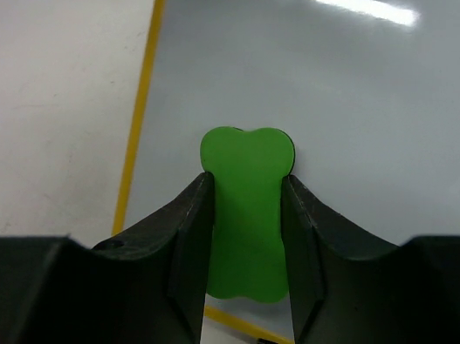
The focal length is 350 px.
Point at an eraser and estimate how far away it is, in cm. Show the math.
Location: (246, 158)
Edge pixels: (244, 296), (247, 131)
Apparent size = sqrt((247 - 244)**2 + (296 - 131)**2) = 165 px
True size ~ 6.5 cm
Depth = focal length * true size / apparent size = 350 * 6.5 / 165 = 13.8 cm
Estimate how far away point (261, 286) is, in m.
0.133
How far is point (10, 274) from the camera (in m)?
0.033
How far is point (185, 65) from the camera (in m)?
0.159
